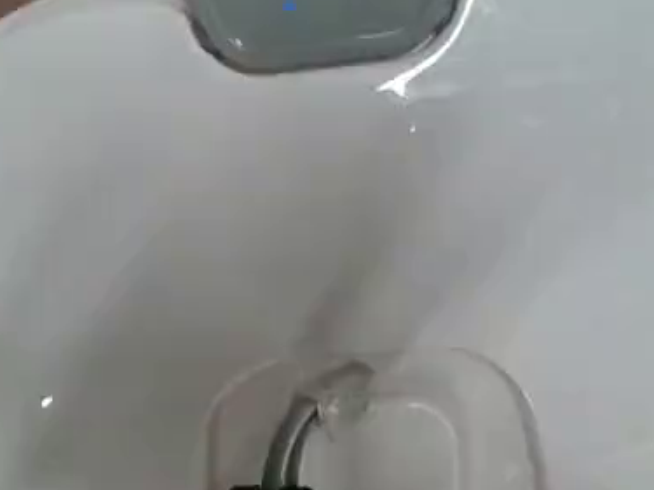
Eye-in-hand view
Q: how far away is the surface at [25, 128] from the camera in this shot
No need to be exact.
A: Approx. 16 cm
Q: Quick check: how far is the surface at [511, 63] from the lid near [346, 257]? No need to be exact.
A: Approx. 6 cm
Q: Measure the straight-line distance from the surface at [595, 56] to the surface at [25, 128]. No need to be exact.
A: Approx. 14 cm
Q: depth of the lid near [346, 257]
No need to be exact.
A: Approx. 17 cm
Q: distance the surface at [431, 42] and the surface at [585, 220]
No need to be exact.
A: Approx. 6 cm
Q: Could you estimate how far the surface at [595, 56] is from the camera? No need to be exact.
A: Approx. 16 cm
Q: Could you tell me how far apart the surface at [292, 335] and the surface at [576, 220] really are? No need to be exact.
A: Approx. 8 cm
